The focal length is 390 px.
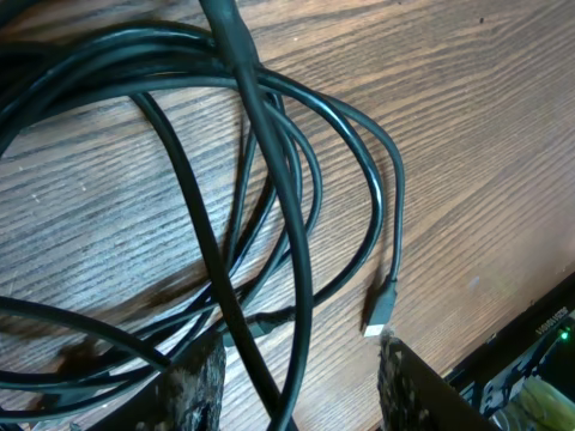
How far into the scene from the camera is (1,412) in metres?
0.13

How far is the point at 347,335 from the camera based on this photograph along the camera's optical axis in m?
0.24

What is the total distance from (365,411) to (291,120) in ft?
0.83

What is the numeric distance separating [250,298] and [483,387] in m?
0.27

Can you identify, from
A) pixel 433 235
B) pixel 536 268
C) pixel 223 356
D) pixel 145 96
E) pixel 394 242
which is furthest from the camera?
pixel 536 268

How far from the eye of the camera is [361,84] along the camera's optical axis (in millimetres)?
158

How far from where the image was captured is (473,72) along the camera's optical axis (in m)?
0.19

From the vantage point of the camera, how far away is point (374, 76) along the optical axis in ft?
0.52

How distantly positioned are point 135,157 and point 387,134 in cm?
10.3

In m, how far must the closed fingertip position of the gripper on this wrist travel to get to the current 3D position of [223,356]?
0.02

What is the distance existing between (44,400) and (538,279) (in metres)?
0.39

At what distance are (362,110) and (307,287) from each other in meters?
0.10

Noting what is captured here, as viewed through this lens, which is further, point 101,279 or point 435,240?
point 435,240

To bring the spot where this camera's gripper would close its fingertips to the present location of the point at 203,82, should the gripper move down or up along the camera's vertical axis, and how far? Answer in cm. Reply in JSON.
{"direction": "up", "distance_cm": 7.5}

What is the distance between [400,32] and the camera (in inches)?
6.12

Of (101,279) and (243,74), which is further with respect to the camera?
(101,279)

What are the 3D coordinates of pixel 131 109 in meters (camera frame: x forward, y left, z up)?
(0.122, 0.048, 0.033)

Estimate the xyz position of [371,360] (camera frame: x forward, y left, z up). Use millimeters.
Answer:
(270, -60, -102)

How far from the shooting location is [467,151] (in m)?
0.21

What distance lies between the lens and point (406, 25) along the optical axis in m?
0.15

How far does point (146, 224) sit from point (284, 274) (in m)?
0.07

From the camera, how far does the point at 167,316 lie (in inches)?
6.51

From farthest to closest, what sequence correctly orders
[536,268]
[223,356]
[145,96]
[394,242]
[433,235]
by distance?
[536,268] → [433,235] → [394,242] → [145,96] → [223,356]

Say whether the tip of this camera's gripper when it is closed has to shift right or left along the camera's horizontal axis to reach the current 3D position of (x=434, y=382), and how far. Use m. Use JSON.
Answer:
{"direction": "right", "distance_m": 0.022}

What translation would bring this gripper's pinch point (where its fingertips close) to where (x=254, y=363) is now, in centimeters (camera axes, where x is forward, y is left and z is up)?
(0.0, 1.2, -0.2)

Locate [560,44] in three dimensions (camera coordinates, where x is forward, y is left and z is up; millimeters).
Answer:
(209, -153, 96)

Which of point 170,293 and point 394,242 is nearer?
point 170,293
